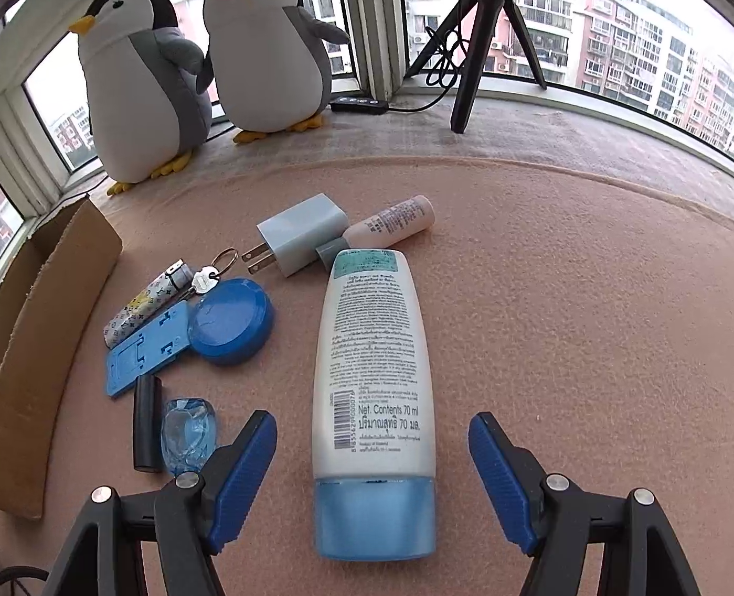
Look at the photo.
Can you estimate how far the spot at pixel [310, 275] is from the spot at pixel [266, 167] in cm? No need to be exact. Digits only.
16

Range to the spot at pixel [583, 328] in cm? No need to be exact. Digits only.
14

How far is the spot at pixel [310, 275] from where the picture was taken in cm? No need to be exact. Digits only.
19

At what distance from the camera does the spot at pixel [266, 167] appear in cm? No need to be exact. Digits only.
28

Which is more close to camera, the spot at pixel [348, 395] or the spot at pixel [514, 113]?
spot at pixel [348, 395]

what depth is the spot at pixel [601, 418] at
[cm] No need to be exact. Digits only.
12

